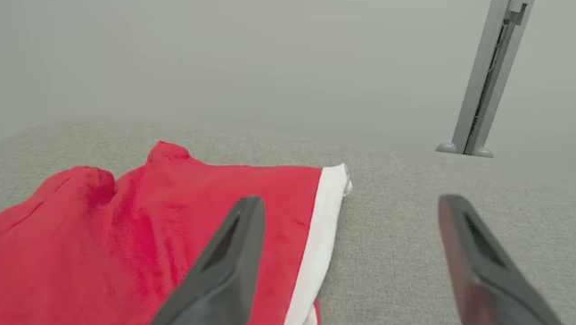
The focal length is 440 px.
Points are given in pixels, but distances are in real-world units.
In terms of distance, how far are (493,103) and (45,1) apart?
794 mm

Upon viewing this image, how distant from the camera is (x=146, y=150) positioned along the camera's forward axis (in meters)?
0.420

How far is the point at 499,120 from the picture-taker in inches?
30.70

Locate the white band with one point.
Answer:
(303,302)

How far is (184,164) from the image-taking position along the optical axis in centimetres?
34.3

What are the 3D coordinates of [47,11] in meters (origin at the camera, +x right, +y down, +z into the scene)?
(-0.399, -0.253, 0.802)

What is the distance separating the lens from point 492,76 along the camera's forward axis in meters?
0.753

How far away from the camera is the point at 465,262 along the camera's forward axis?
0.259 feet

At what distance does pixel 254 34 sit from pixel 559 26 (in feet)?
1.715

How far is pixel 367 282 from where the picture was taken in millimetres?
264

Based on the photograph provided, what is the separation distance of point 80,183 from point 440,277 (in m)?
0.222

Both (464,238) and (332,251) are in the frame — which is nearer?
(464,238)

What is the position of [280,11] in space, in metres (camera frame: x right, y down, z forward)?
(-0.011, -0.252, 0.747)

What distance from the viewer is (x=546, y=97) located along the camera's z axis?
0.744m

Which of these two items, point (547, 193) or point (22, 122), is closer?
point (547, 193)

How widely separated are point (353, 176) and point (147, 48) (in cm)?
55.5

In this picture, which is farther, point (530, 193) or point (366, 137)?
point (366, 137)

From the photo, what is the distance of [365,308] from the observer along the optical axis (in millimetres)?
246

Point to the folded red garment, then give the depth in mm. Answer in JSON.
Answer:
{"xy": [85, 283], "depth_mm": 201}
